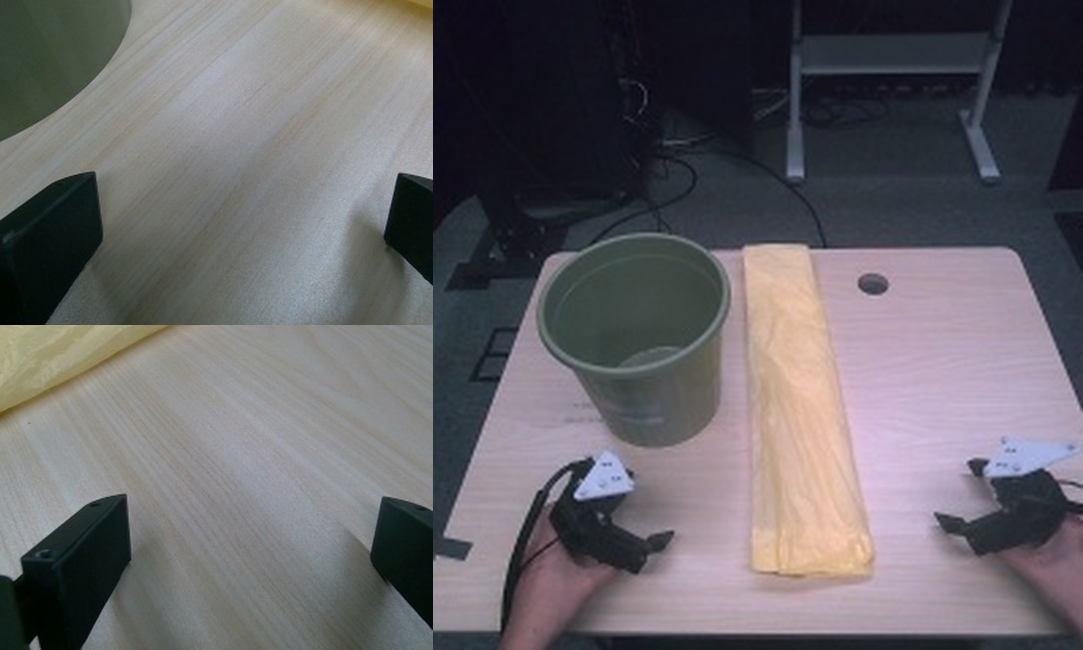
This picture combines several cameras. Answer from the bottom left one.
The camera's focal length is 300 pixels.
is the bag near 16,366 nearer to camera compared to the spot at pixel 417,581 no
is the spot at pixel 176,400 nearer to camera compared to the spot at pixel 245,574 no
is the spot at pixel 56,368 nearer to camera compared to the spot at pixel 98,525 no
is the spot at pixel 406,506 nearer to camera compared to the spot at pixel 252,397 yes
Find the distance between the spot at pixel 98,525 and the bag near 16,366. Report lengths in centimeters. 12.6 cm
